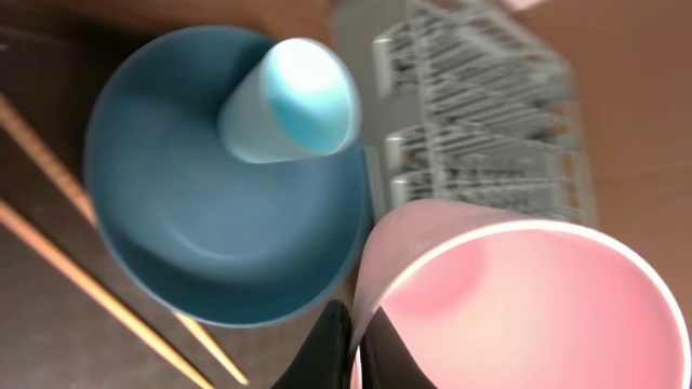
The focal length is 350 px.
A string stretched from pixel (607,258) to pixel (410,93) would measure twenty-four centimetres.
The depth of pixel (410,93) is thirty-one centimetres.
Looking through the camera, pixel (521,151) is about sixty-three centimetres away.
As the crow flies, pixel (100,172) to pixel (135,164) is four centimetres.
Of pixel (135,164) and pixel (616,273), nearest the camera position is pixel (616,273).
